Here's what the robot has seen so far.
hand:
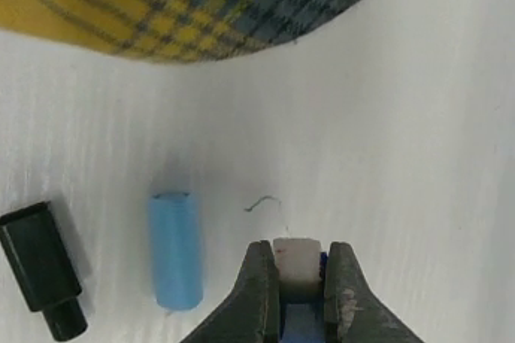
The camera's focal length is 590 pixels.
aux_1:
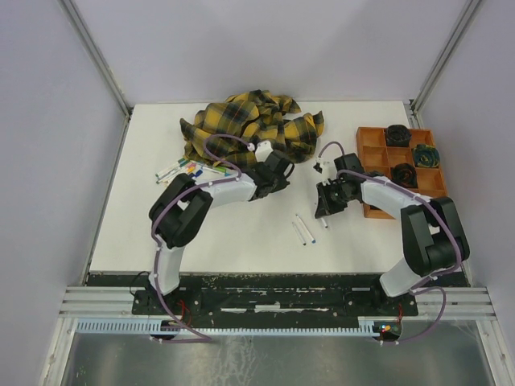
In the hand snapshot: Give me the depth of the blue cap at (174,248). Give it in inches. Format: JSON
{"answer_in": 6.0}
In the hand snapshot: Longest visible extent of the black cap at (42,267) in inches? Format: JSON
{"answer_in": 1.4}
